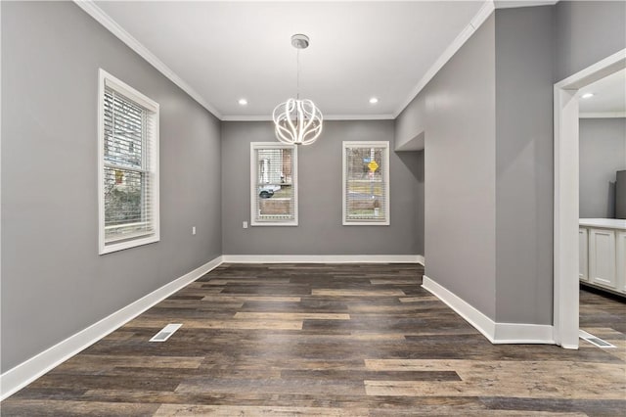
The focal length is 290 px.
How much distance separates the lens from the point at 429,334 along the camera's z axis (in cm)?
257

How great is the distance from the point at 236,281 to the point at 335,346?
2398 millimetres

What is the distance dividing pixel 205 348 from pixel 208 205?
3.10 meters

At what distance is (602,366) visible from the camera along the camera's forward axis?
6.75ft

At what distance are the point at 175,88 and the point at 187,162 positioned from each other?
3.28 ft

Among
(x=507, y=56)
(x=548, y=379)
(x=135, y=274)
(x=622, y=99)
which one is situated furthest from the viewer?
(x=622, y=99)

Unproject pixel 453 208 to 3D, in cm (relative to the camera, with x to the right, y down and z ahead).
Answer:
(152, 1, 314)

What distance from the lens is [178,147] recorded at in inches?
156

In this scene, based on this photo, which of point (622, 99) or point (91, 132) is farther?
point (622, 99)

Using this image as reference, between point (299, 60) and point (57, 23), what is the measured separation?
213 centimetres

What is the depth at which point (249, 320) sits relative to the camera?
290 centimetres

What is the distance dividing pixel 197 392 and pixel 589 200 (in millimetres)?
5902

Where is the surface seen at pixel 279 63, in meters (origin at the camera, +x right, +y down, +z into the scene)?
(-0.40, -1.71, 3.40)

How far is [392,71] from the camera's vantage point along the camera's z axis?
3.70 meters

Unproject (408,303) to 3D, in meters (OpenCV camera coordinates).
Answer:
(1.11, 1.11, 3.36)

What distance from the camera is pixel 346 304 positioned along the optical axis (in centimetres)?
336

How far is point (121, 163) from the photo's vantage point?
290 cm

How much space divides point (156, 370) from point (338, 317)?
1662 millimetres

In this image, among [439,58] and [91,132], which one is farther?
[439,58]

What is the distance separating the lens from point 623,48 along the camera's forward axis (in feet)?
5.92

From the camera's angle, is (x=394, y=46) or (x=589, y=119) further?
(x=589, y=119)

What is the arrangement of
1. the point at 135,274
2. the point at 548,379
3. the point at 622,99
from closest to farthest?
the point at 548,379 → the point at 135,274 → the point at 622,99

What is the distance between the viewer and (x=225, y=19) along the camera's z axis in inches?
102
